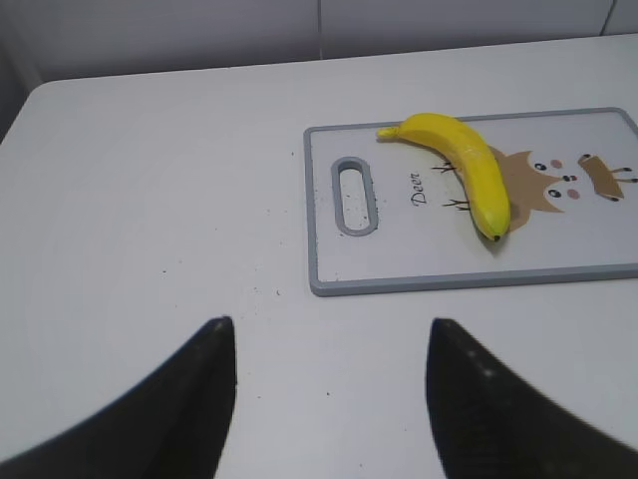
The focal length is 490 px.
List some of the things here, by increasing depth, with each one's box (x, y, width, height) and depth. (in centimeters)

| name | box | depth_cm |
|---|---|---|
| yellow banana | [377, 113, 133, 128] | 46.1 |
| gray cutting board | [305, 108, 333, 187] | 46.4 |

